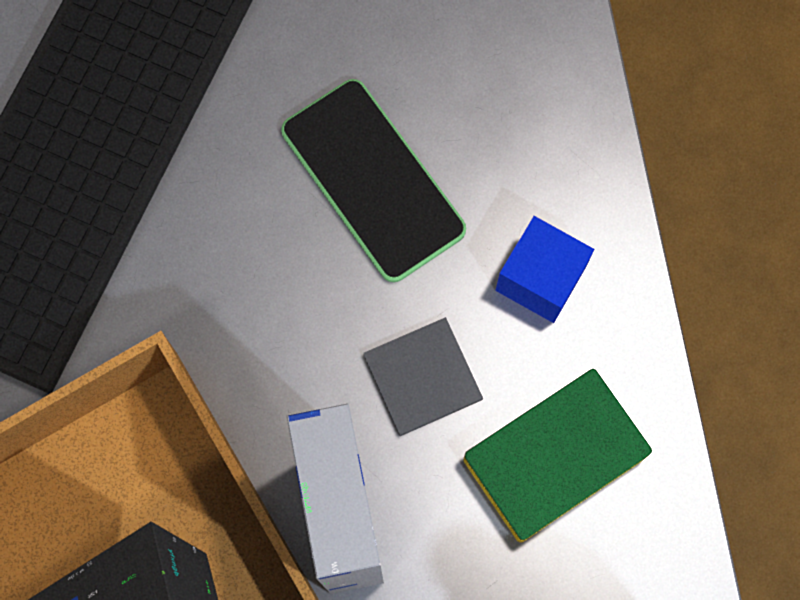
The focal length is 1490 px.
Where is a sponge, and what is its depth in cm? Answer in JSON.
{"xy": [557, 454], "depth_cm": 104.2}
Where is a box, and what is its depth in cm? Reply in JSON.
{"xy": [334, 499], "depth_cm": 87.5}
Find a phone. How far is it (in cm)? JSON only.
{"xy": [373, 180], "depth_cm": 110.9}
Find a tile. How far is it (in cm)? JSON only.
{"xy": [423, 376], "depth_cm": 107.5}
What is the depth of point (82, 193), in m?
1.10
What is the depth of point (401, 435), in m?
1.07
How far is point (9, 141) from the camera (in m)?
1.11
